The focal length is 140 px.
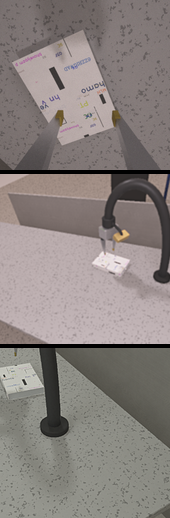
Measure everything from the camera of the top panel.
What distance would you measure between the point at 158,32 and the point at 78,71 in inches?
6.25

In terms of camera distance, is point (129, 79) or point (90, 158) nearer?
point (129, 79)

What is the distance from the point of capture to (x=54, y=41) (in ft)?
0.82

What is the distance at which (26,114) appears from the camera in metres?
0.30

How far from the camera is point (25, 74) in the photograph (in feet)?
0.79

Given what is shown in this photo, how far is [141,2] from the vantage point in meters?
0.23

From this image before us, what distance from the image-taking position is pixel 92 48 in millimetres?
255

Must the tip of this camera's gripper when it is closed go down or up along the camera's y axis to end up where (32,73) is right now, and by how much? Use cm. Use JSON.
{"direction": "up", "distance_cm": 5.3}

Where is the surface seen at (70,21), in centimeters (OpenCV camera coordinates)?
(-2.5, -11.0, 24.0)

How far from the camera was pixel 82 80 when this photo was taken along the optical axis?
24.6 cm

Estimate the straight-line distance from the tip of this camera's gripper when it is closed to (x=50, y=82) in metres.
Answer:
0.12

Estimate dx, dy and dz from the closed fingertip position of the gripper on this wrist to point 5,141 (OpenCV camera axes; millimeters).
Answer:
(-190, 99, 169)

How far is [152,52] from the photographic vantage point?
25.8 cm

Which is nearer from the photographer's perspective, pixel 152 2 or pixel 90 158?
pixel 152 2

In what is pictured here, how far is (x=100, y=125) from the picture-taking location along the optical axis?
277 millimetres

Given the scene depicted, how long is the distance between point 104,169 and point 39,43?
0.34 metres

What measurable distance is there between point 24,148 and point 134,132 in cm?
26.0

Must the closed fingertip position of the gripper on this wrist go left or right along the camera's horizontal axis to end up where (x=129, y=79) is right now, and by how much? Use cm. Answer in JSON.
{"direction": "right", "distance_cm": 8.5}

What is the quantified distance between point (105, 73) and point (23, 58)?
15.1cm

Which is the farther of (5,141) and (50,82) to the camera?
(5,141)

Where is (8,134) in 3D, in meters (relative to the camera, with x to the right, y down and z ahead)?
(-0.174, 0.113, 0.317)

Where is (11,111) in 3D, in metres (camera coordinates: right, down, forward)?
(-0.158, 0.056, 0.297)

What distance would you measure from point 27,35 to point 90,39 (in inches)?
4.44

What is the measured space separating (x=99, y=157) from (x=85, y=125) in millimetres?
120

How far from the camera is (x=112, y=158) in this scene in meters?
0.34
